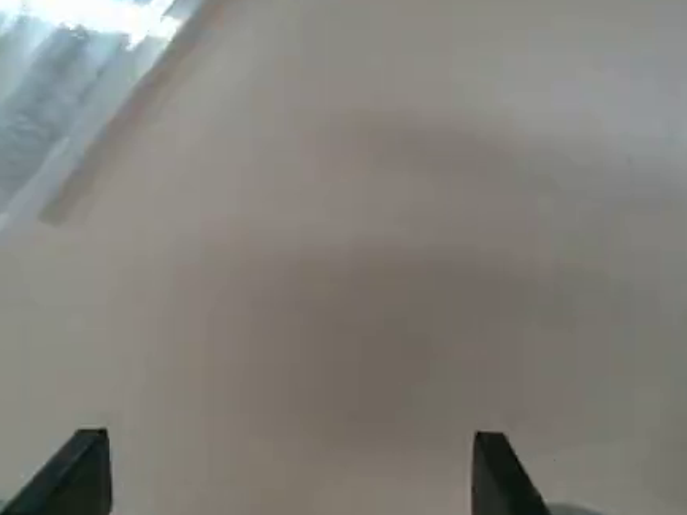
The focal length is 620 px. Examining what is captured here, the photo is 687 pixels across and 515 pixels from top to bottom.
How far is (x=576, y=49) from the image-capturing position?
46.5 centimetres

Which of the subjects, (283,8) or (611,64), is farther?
(611,64)

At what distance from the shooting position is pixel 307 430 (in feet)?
1.748

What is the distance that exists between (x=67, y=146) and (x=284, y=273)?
191 millimetres

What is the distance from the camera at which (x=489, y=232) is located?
0.498 meters

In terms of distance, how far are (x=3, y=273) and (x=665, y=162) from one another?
20.98 inches

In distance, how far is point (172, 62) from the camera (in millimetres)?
445

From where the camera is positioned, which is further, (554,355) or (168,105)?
(554,355)

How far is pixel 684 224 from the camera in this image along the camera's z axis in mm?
509

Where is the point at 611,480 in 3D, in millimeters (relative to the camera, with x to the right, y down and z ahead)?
(244, 204, 570)

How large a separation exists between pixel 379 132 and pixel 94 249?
24.1 centimetres

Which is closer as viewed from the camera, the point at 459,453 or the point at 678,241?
the point at 678,241

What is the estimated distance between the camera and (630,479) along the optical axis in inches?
22.48

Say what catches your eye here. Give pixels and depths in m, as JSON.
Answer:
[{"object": "holder", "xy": [8, 43], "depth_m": 0.412}]

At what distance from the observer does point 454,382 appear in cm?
53.1

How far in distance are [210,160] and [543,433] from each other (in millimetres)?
370

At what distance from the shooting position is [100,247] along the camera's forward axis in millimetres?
478

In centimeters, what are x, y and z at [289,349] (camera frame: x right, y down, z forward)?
(-4.5, 7.6, 51.2)
